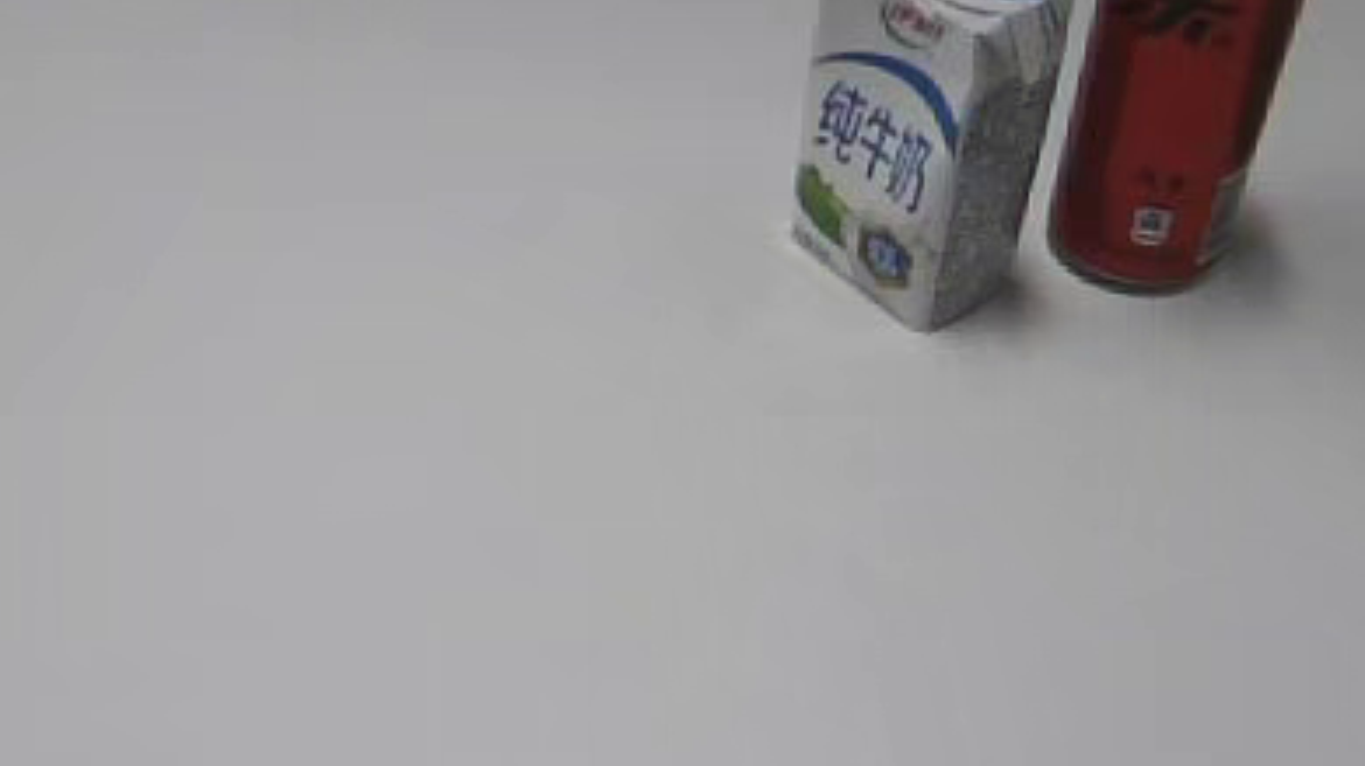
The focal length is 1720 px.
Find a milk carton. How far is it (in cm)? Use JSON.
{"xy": [943, 26], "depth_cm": 44.2}
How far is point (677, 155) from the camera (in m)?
0.576
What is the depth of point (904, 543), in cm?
45.2
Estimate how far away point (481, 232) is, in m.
0.543
